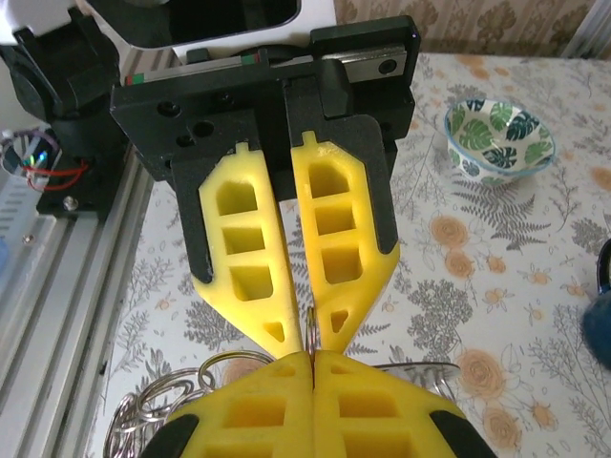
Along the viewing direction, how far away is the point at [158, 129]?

116 millimetres

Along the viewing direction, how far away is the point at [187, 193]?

105 millimetres

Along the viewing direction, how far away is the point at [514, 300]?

355 millimetres

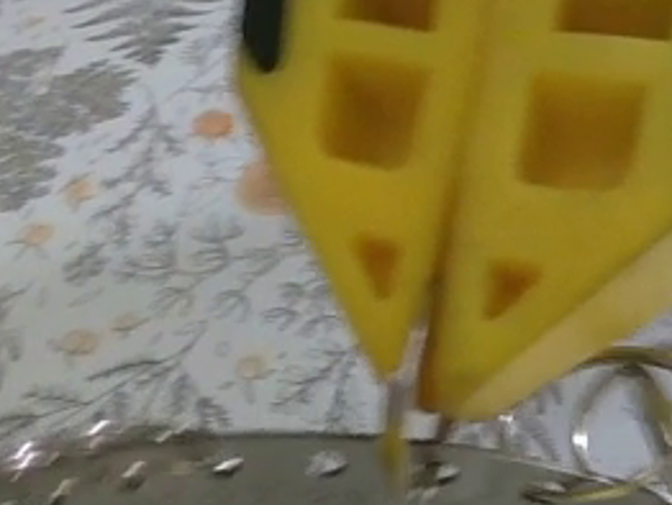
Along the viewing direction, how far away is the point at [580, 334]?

93 millimetres

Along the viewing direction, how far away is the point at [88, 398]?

345 millimetres

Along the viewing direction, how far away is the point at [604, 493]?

109 millimetres

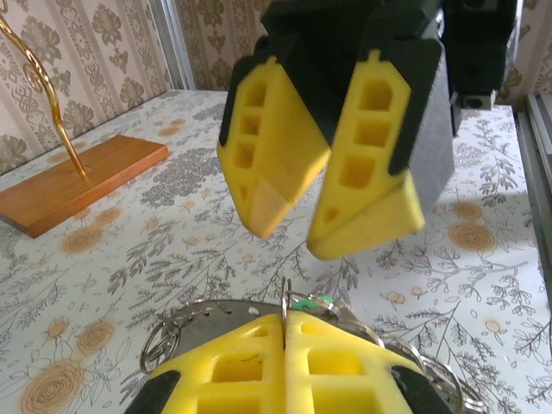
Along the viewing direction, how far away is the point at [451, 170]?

126 millimetres

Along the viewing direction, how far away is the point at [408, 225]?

108 millimetres

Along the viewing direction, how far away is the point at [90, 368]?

243 millimetres

